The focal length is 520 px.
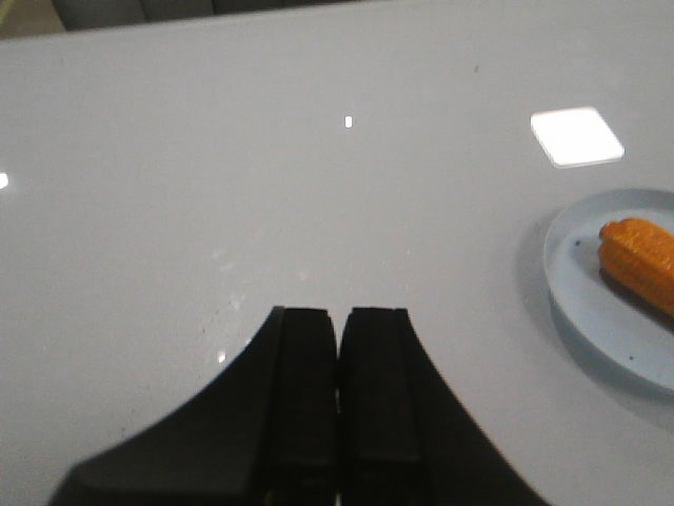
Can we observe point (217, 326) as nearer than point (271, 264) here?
Yes

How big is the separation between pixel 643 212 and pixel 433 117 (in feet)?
0.715

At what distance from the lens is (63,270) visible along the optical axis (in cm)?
43.0

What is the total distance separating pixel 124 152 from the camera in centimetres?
53.0

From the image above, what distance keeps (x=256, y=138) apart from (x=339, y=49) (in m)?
0.191

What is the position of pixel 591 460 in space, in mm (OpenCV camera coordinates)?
(154, 140, 317)

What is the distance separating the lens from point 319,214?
461mm

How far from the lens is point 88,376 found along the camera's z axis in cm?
36.6

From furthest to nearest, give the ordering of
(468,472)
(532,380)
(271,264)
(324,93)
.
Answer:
(324,93) → (271,264) → (532,380) → (468,472)

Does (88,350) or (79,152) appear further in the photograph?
(79,152)

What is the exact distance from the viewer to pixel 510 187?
0.476 m

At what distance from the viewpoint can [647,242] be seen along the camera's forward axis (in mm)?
370

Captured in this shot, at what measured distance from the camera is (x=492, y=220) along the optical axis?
44.9cm

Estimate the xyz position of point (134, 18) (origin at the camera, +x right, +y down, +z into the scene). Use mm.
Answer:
(-330, -342, 844)

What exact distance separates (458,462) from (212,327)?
0.338 m

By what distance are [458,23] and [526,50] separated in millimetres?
99

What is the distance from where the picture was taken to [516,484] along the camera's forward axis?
0.225 ft

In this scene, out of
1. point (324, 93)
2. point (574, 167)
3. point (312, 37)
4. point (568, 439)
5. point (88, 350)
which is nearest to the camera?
point (568, 439)

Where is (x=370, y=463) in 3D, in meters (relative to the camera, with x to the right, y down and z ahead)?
(0.005, 0.033, 0.073)

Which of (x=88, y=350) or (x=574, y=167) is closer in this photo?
(x=88, y=350)

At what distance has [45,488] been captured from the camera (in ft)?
1.041

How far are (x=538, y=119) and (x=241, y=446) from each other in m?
0.541

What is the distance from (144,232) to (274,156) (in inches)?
5.68
